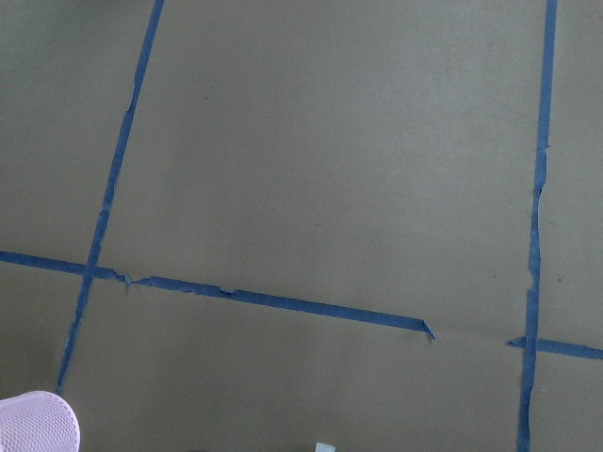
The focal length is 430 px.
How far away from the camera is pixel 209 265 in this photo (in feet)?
1.301

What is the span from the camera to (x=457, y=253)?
0.385 meters

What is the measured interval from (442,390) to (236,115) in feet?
1.023

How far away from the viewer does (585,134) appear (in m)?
0.401

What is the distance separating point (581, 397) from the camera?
35.4 cm

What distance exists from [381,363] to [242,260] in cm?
15.0

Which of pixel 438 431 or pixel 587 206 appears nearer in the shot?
pixel 438 431

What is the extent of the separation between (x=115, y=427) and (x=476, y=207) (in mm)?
370

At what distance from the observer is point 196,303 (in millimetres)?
390

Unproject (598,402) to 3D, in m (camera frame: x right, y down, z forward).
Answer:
(0.243, 0.146, 0.353)

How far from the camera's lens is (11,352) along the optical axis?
390 mm

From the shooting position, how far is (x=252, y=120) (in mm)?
424

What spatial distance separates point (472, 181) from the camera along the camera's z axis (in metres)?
0.398

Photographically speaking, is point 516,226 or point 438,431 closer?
point 438,431

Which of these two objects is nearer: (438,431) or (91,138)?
(438,431)

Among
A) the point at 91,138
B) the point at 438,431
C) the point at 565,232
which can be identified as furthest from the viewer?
the point at 91,138

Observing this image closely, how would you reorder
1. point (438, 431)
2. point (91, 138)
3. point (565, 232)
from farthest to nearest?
point (91, 138) → point (565, 232) → point (438, 431)

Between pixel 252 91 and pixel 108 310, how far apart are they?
24.7cm

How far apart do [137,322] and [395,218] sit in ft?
0.821

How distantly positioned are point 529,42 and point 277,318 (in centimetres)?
35.9

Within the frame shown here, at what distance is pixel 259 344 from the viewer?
0.379 m

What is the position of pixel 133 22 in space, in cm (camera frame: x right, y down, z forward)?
(-17.7, -21.3, 45.6)

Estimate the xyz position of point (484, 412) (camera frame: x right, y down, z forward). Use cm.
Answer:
(15.0, 15.5, 35.6)
